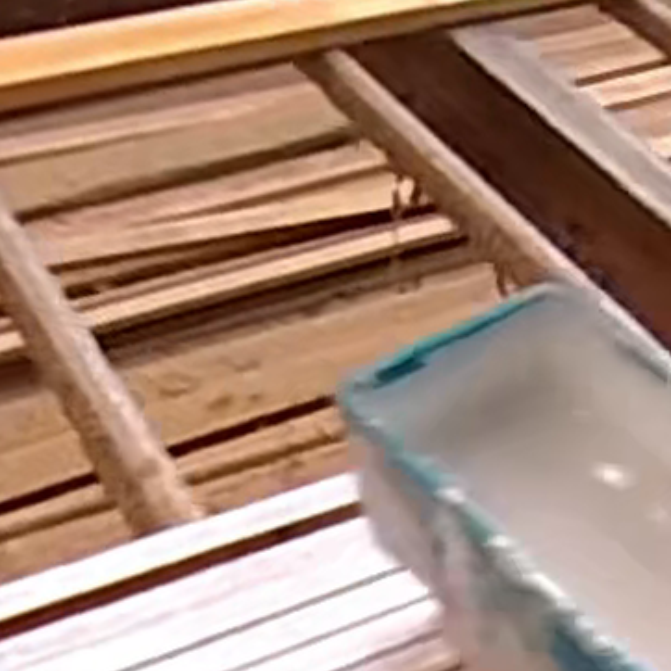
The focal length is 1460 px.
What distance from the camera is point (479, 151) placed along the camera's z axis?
1.179m

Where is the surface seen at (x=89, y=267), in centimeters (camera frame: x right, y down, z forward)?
(-37.8, -10.2, 232.0)

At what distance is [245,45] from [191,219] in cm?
122.4

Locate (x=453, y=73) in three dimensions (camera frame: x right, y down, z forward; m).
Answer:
(0.095, -0.208, 1.183)

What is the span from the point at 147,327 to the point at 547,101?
1.100m

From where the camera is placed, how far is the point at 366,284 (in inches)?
89.08

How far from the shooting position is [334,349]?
7.037 feet

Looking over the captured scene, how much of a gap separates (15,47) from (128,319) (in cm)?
100.0

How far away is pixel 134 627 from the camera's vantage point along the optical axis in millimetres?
602

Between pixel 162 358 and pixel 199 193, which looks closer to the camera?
pixel 162 358

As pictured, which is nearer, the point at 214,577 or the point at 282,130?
the point at 214,577

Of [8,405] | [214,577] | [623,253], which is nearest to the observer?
[214,577]

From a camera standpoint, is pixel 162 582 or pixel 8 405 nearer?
pixel 162 582

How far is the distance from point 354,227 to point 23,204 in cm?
52.1

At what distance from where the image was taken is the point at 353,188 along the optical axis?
2.443 m

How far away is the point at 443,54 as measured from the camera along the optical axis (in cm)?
119.9

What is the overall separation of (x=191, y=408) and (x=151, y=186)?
53.6 cm

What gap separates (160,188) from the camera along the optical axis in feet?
7.926

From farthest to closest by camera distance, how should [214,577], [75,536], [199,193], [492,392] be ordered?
[199,193]
[75,536]
[214,577]
[492,392]

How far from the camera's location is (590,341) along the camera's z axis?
1.704 ft

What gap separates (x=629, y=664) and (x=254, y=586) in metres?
0.253

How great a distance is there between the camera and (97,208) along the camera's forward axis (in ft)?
7.815

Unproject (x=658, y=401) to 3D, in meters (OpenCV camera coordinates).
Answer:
(0.111, 0.022, 0.496)
